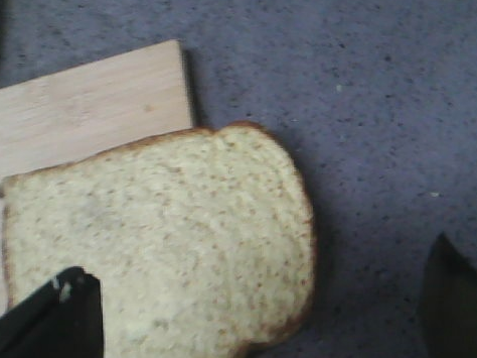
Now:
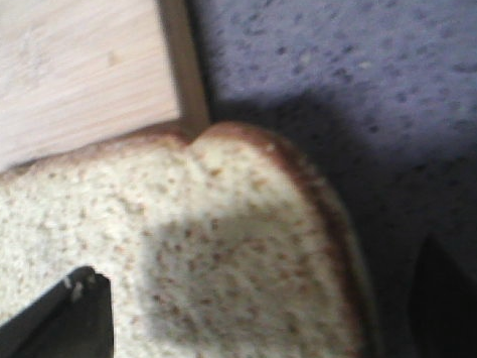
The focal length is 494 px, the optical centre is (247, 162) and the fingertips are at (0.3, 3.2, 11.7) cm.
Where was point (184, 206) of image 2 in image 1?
[211, 163]
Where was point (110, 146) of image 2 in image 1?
[162, 136]
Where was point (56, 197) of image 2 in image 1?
[110, 171]
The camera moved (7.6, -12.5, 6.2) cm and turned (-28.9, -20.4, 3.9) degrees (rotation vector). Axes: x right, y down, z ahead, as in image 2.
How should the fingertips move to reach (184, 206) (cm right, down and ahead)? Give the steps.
Same point in image 1: (211, 163)
Lens distortion: small
With the camera's turn undone = (211, 163) rotated by (28.9, 20.4, -3.9) degrees = (393, -122)
Shift in y = -122 − 206 = -328 px
Pixels from centre = -122 − 162 = -284 px
Depth = (focal length × move down − pixels from centre × move ahead) ÷ shift = (494 × (-12.5) − (-284) × 6.2) ÷ (-328) = (-6175 − (-1760.8)) ÷ (-328) = -4414.2 ÷ (-328) = 13.5 cm
Right of the camera = (x − centre x) × depth ÷ focal length = (184 − 247) × 13.5 ÷ 494 = -1.7 cm
Down from the camera = (y − centre y) × depth ÷ focal length = (206 − 162) × 13.5 ÷ 494 = 1.2 cm
Offset = (right, down, depth) − fingertips = (-1.7, 1.2, 13.5) − (0.3, 3.2, 11.7) = (-2.0, -2.0, 1.8) cm
Between the fingers? no
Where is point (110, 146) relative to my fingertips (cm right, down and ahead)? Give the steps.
Same point in image 1: (162, 136)
Lens distortion: small
With the camera's turn undone = (162, 136) rotated by (28.9, 20.4, -3.9) degrees = (333, -148)
Shift in y = -148 − 146 = -294 px
Pixels from centre = -148 − 162 = -310 px
Depth = (focal length × move down − pixels from centre × move ahead) ÷ shift = (494 × (-12.5) − (-310) × 6.2) ÷ (-294) = (-6175 − (-1922)) ÷ (-294) = -4253 ÷ (-294) = 14.5 cm
Right of the camera = (x − centre x) × depth ÷ focal length = (110 − 247) × 14.5 ÷ 494 = -4.0 cm
Down from the camera = (y − centre y) × depth ÷ focal length = (146 − 162) × 14.5 ÷ 494 = -0.5 cm
Offset = (right, down, depth) − fingertips = (-4.0, -0.5, 14.5) − (0.3, 3.2, 11.7) = (-4.3, -3.7, 2.8) cm
Between the fingers? no
